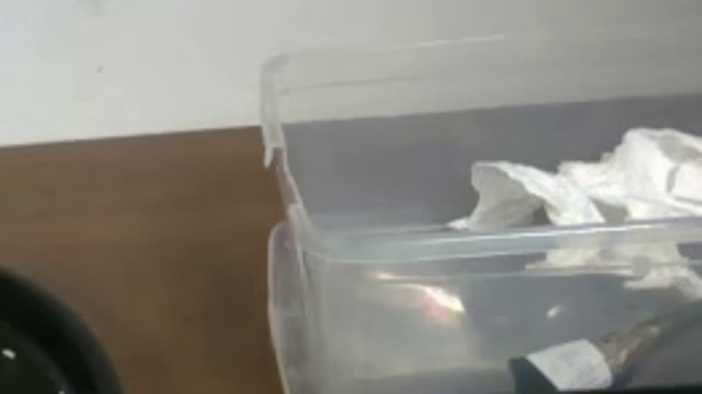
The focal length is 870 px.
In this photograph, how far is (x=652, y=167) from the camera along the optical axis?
45.3 centimetres

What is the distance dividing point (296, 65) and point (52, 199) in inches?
7.63

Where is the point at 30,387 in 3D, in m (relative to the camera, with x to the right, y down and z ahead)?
(-0.139, 0.083, 0.358)

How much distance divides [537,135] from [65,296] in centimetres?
26.5

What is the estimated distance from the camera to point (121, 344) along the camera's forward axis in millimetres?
397

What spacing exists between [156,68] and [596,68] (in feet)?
0.91

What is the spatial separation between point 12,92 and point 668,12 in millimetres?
443

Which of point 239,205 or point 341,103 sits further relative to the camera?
point 239,205

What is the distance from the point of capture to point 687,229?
12.07 inches

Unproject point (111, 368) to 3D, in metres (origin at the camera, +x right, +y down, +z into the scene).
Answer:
(-0.098, 0.071, 0.346)

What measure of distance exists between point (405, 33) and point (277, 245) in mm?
223

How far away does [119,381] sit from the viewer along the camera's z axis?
0.34m

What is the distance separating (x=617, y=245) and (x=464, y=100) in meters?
0.19

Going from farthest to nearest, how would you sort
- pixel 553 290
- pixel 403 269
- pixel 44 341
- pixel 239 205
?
pixel 239 205 → pixel 44 341 → pixel 553 290 → pixel 403 269

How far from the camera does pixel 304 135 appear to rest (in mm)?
450

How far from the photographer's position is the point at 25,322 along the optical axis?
0.39m

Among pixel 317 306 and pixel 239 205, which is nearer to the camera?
pixel 317 306

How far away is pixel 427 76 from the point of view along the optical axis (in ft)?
1.53

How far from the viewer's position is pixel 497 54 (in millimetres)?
474

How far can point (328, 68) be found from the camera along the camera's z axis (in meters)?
0.44

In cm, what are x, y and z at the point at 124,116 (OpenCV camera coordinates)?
(-16.0, -5.8, 60.5)

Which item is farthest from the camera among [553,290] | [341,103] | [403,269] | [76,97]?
[76,97]

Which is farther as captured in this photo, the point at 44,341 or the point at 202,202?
the point at 202,202
